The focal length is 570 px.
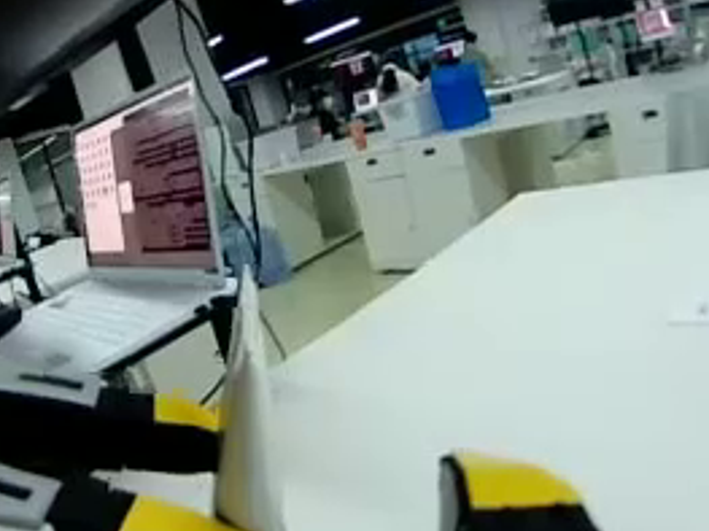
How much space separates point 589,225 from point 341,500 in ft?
2.145

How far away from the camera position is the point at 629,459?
0.364 m

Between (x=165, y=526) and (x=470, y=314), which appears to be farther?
(x=470, y=314)

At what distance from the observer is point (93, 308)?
2.173ft

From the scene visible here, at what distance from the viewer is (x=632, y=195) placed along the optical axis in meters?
0.946

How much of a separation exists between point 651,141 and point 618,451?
203.1 cm

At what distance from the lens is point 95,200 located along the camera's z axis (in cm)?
75.7

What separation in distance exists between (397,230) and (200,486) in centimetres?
268.2

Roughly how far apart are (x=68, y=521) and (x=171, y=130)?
0.542 m

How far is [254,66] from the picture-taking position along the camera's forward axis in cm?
509.4

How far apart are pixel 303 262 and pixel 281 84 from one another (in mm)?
2150

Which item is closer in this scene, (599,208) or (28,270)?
(599,208)

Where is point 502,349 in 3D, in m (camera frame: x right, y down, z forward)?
(0.162, 0.090, 0.591)

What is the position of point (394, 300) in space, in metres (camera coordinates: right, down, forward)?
(0.060, 0.051, 0.821)

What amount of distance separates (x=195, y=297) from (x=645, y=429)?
467 mm

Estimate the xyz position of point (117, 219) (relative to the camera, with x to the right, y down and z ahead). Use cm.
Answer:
(-32.3, -6.1, 72.4)

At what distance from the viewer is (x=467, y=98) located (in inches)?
112.64

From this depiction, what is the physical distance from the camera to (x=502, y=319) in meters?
0.658

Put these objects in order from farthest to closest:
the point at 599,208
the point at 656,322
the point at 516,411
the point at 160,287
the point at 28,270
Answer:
the point at 28,270
the point at 599,208
the point at 160,287
the point at 656,322
the point at 516,411

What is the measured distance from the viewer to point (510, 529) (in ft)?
0.259

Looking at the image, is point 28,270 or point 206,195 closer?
point 206,195

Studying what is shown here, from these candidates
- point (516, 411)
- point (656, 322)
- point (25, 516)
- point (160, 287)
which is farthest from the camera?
point (160, 287)

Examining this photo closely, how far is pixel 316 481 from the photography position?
1.482 feet
